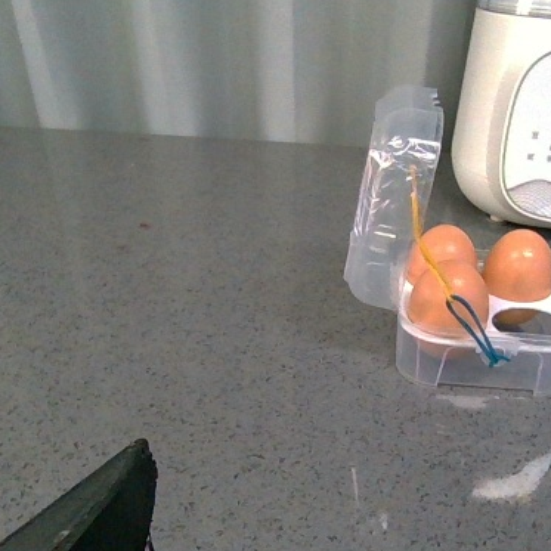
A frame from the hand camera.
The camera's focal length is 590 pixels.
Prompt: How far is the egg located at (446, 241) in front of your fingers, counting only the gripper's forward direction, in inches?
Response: around 9.4in

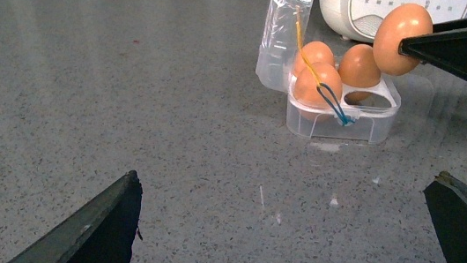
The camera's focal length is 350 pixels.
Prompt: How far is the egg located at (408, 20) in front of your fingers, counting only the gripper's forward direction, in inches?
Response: around 7.6in

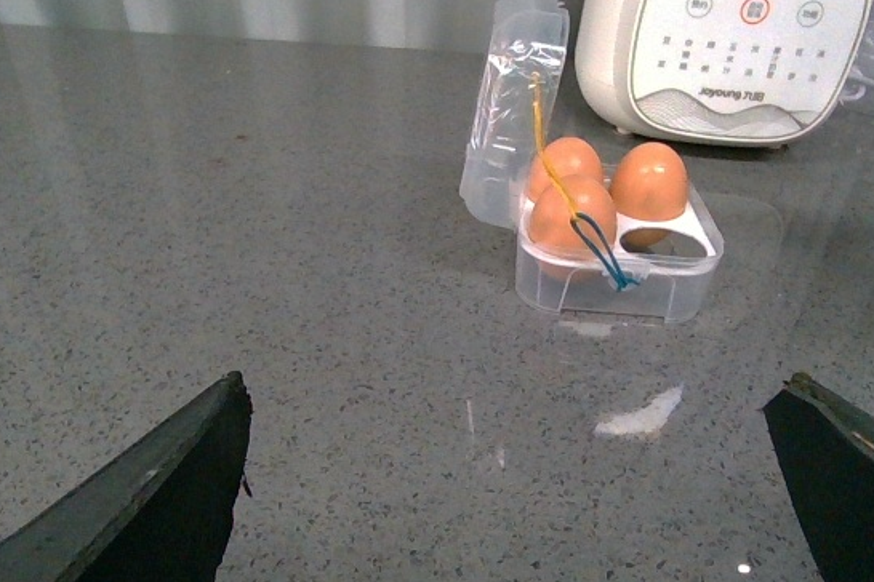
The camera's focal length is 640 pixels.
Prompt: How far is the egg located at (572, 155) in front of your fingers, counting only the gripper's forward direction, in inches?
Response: around 9.4in

